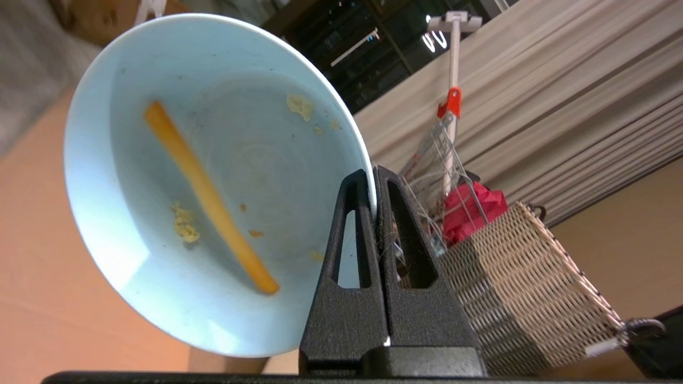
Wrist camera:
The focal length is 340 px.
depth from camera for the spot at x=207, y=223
approximately 17.7 cm
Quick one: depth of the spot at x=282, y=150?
approximately 16.4 cm
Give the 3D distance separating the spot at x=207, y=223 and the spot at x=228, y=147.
approximately 4.1 cm
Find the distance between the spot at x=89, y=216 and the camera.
approximately 13.4 cm
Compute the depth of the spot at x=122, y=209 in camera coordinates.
approximately 14.8 cm
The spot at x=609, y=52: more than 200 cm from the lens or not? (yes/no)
no
